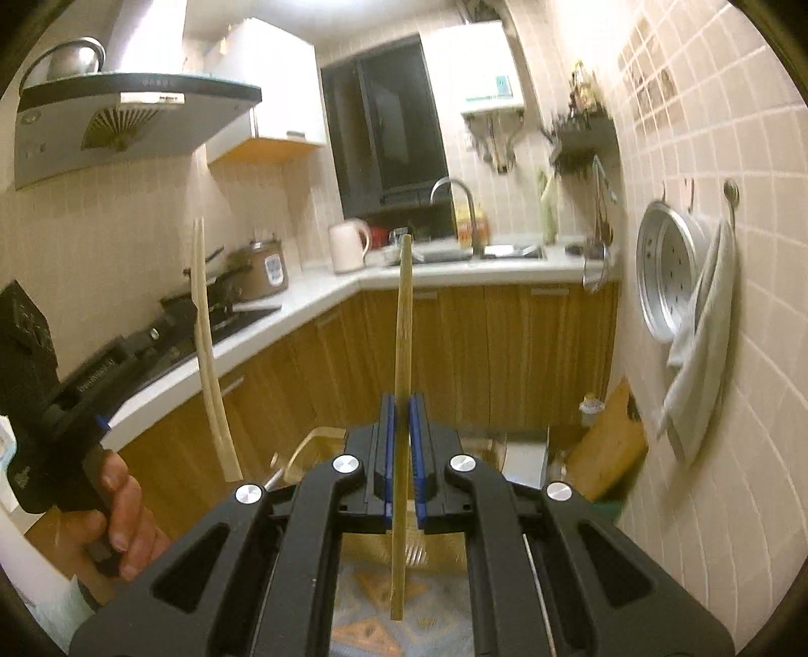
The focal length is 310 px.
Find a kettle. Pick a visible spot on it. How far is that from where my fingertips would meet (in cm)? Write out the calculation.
Where the fingertips would meet: pixel (405, 415), depth ≈ 12.9 cm
Kettle: pixel (349, 251), depth ≈ 138.2 cm
Ahead = object depth − fingertip depth = 138.2 − 12.9 = 125.3 cm
Right of the fingertips ≈ -24.7 cm
Down from the fingertips ≈ -39.1 cm
Total distance = √(ahead² + right² + down²) = √(125.3² + (-24.7)² + (-39.1)²) = 133.6 cm
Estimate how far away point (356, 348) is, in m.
1.29
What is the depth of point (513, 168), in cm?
137.0
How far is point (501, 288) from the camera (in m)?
1.08
